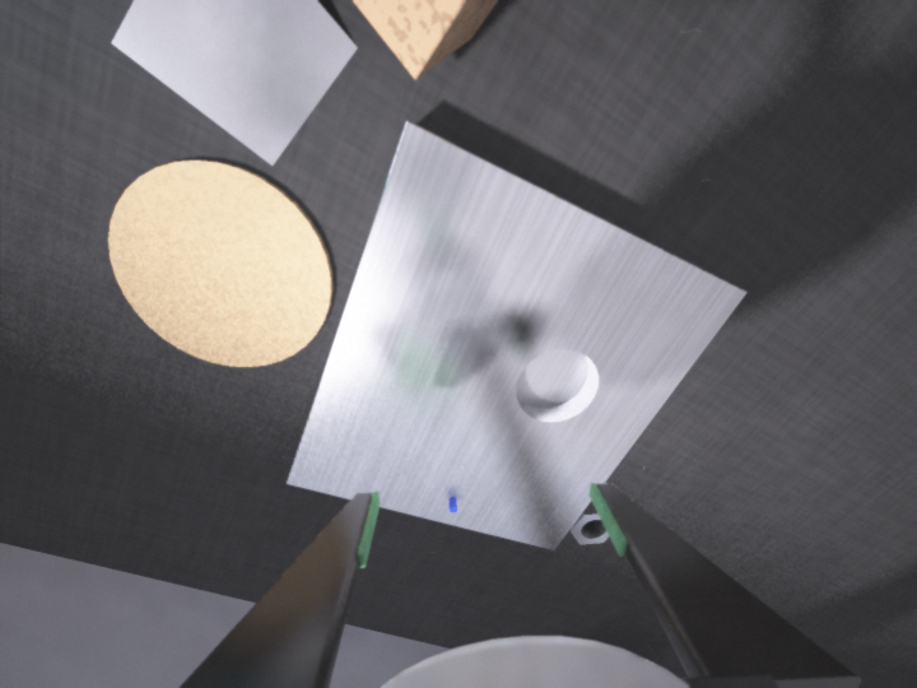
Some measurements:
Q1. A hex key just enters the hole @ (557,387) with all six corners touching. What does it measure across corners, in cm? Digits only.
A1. 3.8

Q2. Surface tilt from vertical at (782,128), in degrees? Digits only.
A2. 90

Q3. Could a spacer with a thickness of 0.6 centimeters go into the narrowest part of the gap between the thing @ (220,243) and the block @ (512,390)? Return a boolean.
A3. true

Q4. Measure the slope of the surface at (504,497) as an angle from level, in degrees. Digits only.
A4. 0

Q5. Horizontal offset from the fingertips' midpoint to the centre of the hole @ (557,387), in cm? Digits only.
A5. 4.1

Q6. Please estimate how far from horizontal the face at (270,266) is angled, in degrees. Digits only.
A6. 0

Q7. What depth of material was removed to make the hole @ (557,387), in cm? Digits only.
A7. 1.2

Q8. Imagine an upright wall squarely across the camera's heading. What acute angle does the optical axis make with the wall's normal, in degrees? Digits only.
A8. 66

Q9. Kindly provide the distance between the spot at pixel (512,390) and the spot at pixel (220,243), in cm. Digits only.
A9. 13.8

